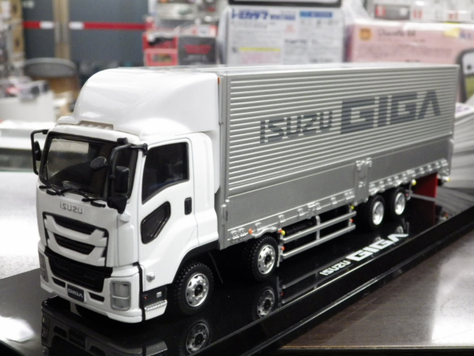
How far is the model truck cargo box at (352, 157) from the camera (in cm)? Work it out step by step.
Opposite edges: (220, 160), (451, 160)
Physical span ≈ 12.2 cm
Span in pixels = 451 − 220 = 231 px
Focal length ≈ 680 px
Distance from the camera = focal length × physical span ÷ span in pixels = 680 × 12.2 ÷ 231 = 35.9 cm
